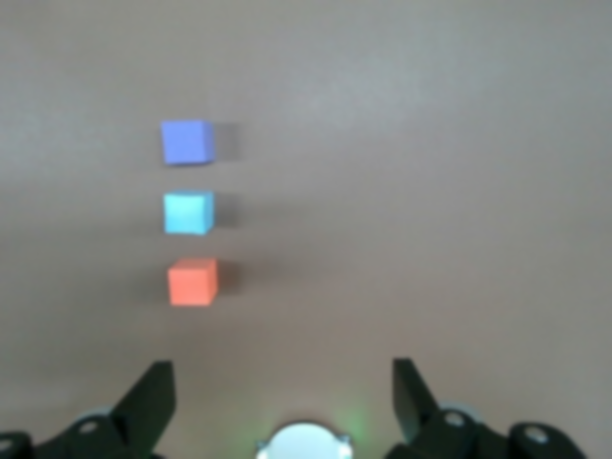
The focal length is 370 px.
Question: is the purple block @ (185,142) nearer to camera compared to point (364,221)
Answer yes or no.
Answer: yes

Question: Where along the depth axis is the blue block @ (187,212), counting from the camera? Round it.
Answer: 56 cm

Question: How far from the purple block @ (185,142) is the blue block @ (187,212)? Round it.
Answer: 10 cm

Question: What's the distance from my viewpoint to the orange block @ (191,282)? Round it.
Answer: 59 cm

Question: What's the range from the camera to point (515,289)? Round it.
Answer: 66 cm

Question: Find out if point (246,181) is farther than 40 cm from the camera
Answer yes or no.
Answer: yes

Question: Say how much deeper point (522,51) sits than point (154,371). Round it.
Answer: 42 cm

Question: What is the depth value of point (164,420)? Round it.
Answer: 14 cm

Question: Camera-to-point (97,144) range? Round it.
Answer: 60 cm

